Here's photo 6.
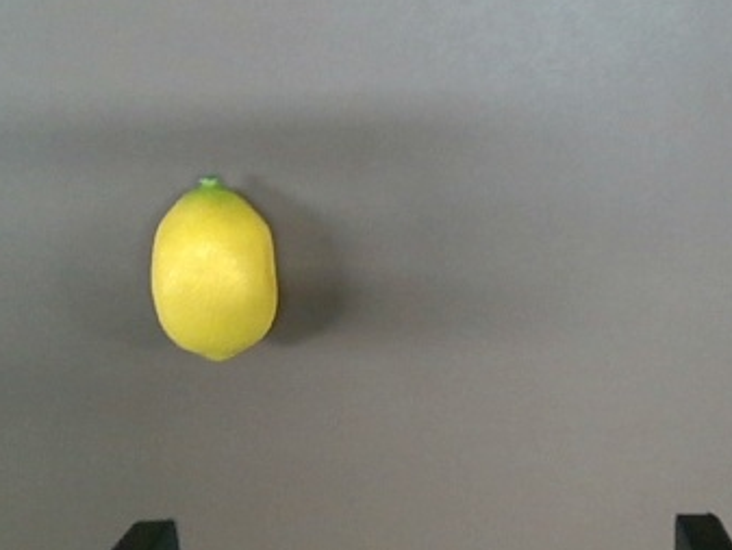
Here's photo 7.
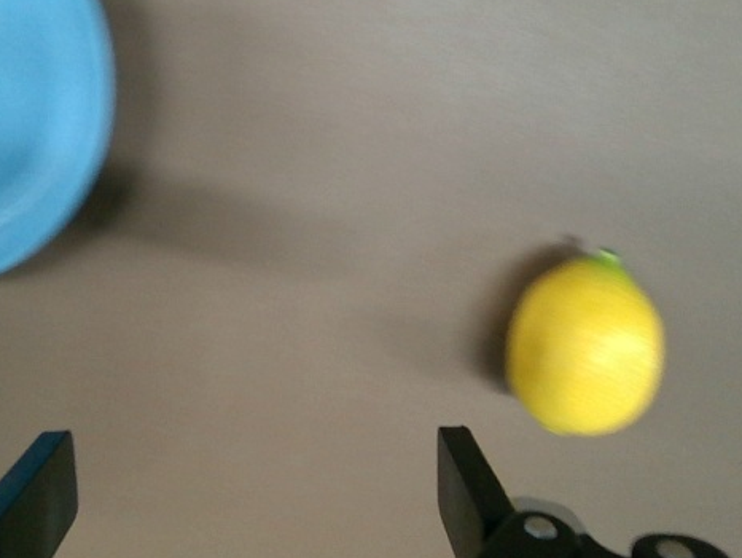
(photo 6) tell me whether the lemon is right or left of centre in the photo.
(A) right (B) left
(B) left
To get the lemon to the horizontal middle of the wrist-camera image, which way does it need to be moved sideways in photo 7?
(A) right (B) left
(B) left
